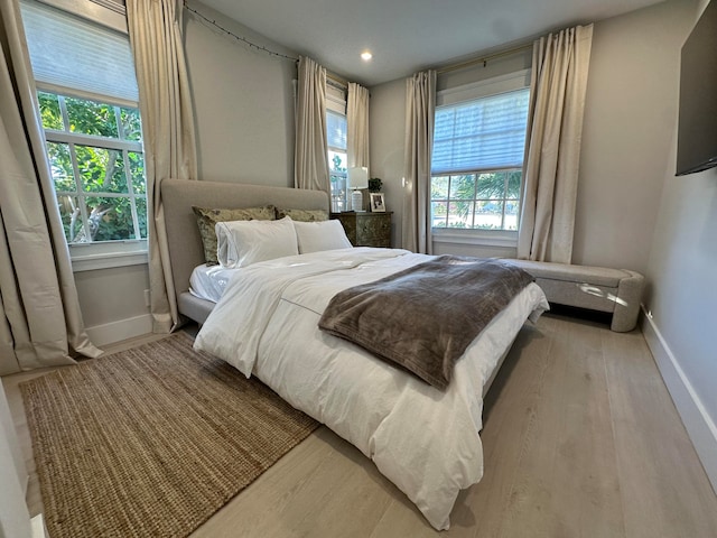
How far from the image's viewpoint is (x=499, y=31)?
2.89m

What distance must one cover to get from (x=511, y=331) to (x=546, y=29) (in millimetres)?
3128

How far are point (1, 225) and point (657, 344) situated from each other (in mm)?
4311

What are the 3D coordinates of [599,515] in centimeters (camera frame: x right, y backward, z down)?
(86, -104, 87)

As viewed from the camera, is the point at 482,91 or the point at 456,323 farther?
the point at 482,91

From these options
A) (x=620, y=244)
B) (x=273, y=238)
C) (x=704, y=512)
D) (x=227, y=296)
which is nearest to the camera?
(x=704, y=512)

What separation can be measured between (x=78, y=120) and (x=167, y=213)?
2.67 feet

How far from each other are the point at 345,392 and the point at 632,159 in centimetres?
340

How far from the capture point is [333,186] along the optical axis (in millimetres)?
4055

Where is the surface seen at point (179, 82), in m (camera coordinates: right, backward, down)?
(-1.45, -2.38, -1.52)

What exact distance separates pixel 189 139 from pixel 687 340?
12.1 feet

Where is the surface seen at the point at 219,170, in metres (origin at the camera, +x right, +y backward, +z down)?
(-1.32, -2.78, -0.93)

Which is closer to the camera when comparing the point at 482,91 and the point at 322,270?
the point at 322,270

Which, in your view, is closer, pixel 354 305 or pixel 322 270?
pixel 354 305

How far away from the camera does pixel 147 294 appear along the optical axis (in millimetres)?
2469

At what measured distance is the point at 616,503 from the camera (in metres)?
1.08

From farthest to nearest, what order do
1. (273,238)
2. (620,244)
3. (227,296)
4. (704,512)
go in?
1. (620,244)
2. (273,238)
3. (227,296)
4. (704,512)

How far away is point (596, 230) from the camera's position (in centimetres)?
298

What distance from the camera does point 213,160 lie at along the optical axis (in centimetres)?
273

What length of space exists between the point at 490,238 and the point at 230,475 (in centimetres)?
346

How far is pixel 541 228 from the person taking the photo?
312 centimetres

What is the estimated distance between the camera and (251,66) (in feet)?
9.55

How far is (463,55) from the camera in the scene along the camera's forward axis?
3334 mm
